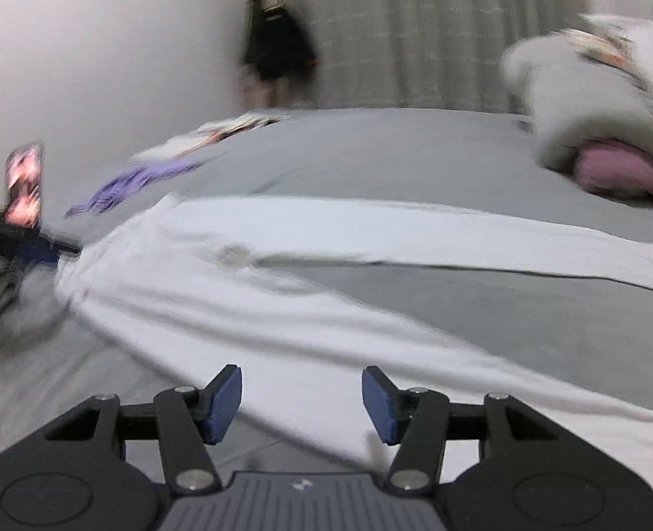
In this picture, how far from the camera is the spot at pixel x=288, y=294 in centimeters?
The camera is separated from the spot at pixel x=288, y=294 by 29.0 cm.

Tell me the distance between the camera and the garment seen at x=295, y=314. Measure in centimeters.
Measured from the camera, the garment seen at x=295, y=314 is 26.4 cm away.

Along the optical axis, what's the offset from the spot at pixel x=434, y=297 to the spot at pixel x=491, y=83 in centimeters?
Taking the spot at pixel x=434, y=297 as the reference, the spot at pixel x=491, y=83 is farther away by 174.5 cm.

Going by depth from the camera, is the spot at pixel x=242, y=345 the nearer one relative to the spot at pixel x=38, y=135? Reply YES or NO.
YES

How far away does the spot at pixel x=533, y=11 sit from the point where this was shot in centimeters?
The depth at the spot at pixel x=533, y=11 is 161.4 cm.

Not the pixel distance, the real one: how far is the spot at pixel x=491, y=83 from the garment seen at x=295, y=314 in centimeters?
distance from the spot at pixel x=491, y=83 to the garment seen at x=295, y=314 is roughly 241.4 cm

